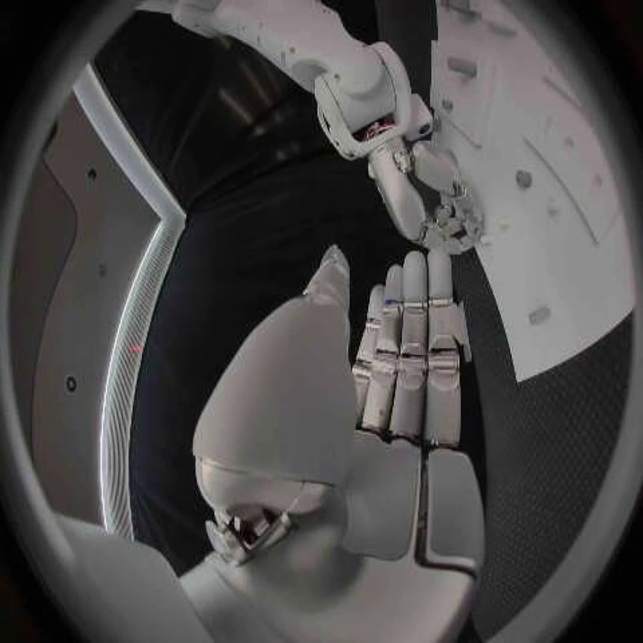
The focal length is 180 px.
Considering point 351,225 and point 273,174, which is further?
point 273,174

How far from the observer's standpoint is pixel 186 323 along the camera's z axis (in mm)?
972

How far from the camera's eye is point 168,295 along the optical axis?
1107 mm

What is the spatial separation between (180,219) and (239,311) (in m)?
1.217

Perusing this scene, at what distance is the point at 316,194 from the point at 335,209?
0.195m

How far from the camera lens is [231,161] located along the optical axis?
46.29 inches

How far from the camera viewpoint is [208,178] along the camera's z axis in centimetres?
122.1

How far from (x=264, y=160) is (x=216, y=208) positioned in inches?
21.21

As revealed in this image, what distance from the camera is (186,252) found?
3.998ft

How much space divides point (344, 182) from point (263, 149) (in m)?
0.725

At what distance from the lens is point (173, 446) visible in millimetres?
716

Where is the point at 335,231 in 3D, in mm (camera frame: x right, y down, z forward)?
(65, -401, 962)

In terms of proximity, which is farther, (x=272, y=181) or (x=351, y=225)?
(x=272, y=181)

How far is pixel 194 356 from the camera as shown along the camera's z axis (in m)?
0.882

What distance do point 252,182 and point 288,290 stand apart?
1.050 meters

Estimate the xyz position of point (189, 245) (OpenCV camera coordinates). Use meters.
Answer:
(-1.131, -0.510, 1.239)

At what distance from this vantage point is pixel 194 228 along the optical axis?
1.307 metres

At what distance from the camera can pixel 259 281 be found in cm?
95.2

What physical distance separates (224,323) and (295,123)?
1271 millimetres

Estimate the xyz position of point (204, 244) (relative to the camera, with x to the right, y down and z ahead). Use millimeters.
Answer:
(-929, -479, 1190)
